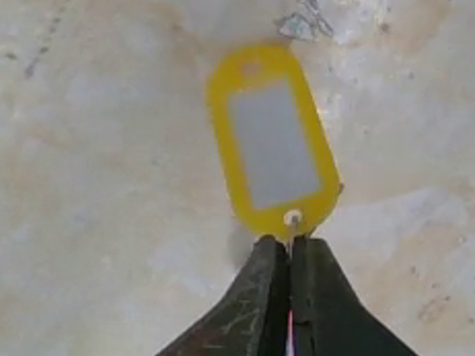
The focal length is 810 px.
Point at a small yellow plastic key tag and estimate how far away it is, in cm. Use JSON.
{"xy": [278, 159], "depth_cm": 17.4}
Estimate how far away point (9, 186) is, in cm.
18.6
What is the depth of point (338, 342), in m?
0.092
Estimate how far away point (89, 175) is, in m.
0.187
